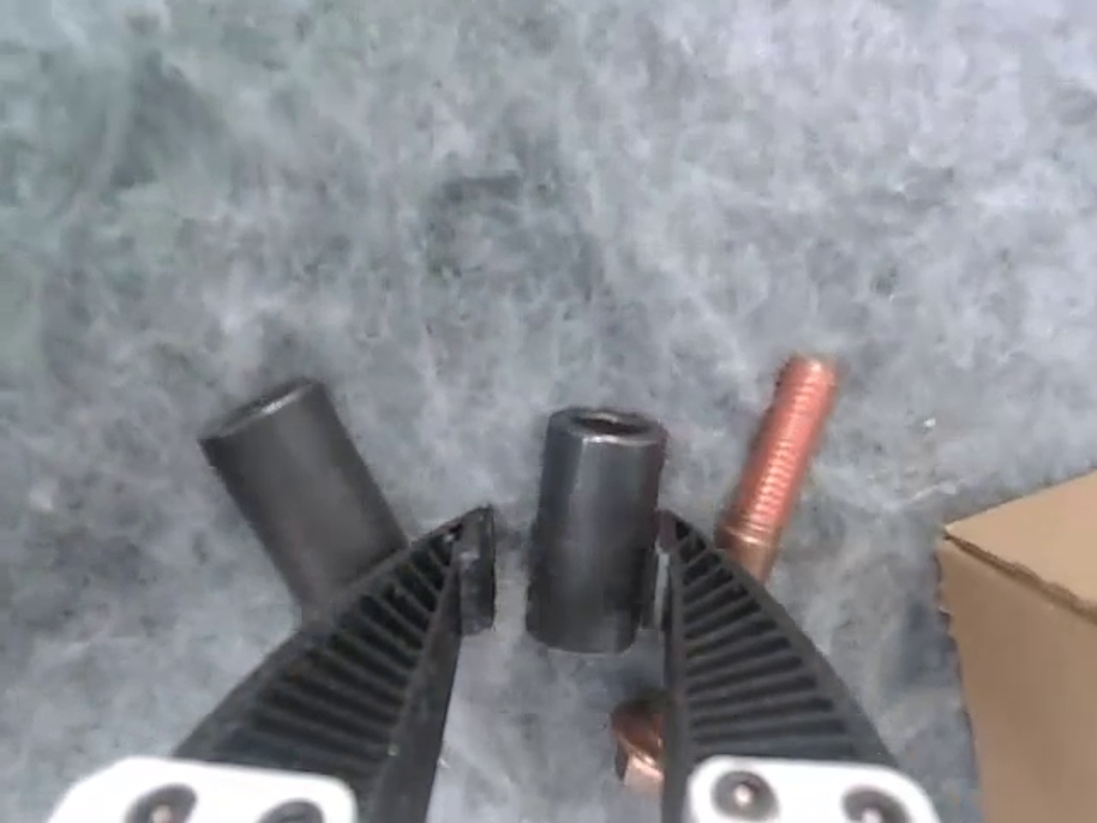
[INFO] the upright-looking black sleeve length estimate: 0.04 m
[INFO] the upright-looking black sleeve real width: 0.02 m
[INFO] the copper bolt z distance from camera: 0.13 m
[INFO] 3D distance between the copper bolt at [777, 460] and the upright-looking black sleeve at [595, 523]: 0.03 m
